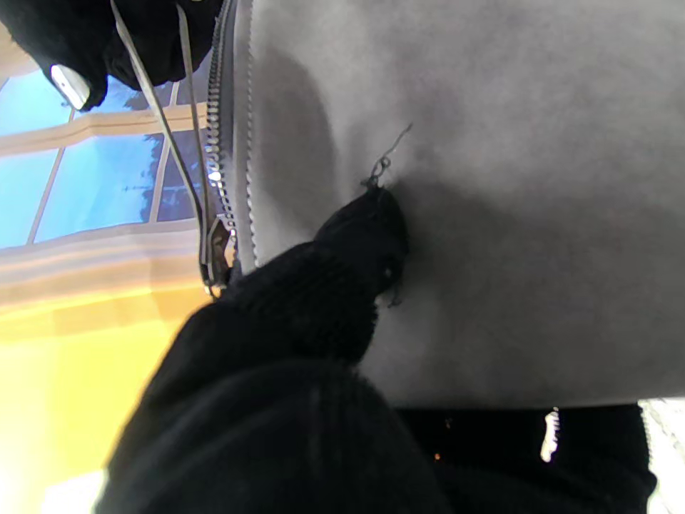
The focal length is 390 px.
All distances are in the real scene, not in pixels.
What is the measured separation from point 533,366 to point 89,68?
0.179m

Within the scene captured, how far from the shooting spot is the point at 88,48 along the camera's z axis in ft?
0.488

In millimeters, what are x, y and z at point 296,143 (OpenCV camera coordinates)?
(-15, -37, 128)

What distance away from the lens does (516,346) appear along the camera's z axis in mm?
92

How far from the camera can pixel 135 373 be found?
49.8 cm

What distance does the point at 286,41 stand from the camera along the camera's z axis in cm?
13.4

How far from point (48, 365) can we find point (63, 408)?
6.5 cm

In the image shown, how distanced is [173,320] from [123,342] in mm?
66

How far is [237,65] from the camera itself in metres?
0.135

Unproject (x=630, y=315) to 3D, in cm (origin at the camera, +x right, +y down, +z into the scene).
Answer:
(6.6, 1.3, 8.6)

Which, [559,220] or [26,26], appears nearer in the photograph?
[559,220]

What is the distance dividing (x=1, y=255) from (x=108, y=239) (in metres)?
0.159

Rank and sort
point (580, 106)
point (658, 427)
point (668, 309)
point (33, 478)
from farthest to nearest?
point (33, 478), point (658, 427), point (580, 106), point (668, 309)

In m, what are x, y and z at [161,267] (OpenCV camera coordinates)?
(-0.261, 0.015, 0.578)

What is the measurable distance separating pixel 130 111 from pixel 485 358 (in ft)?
2.894

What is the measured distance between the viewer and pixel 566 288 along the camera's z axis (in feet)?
0.303

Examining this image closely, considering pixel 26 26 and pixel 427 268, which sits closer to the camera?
pixel 427 268

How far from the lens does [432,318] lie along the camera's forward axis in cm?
10.1

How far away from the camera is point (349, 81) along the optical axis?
0.128m

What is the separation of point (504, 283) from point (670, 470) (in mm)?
221

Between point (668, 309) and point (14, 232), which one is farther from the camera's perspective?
point (14, 232)

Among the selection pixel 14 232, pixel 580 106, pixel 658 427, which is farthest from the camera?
pixel 14 232

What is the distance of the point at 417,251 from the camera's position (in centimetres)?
10.9
